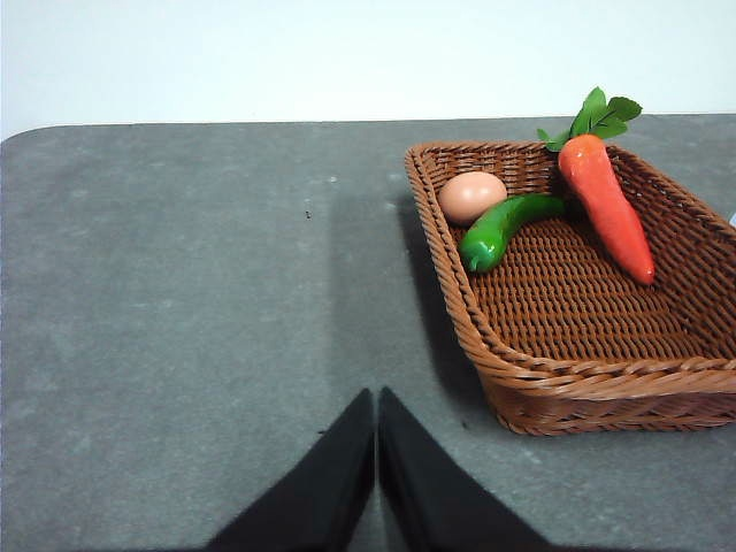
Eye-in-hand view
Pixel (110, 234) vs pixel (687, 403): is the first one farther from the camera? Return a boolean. true
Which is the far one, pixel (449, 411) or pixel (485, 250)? pixel (485, 250)
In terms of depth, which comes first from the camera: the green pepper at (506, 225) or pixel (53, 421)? pixel (53, 421)
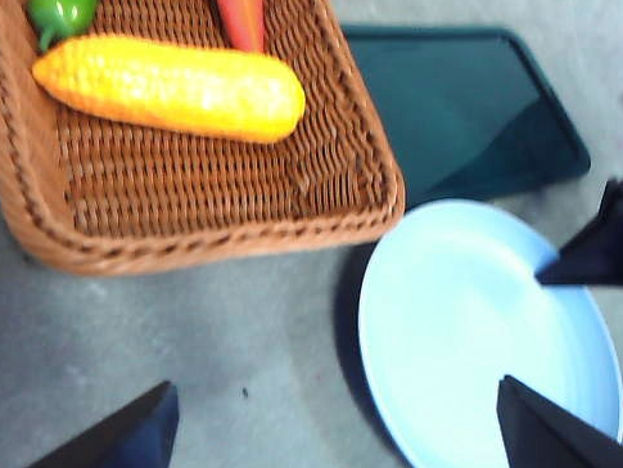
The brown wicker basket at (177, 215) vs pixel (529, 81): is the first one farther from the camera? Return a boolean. false
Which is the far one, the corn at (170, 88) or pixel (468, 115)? pixel (468, 115)
